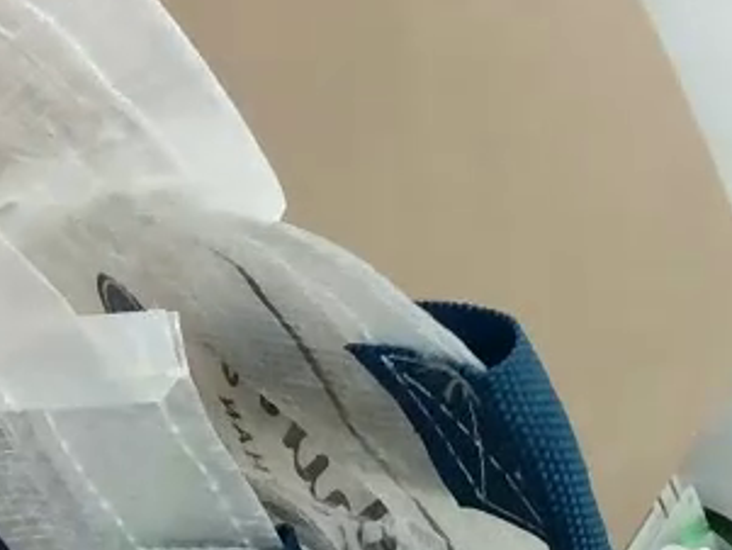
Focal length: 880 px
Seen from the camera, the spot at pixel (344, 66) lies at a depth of 50.3cm.
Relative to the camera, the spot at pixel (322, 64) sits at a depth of 49.3cm.
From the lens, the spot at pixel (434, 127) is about 54.2cm away.
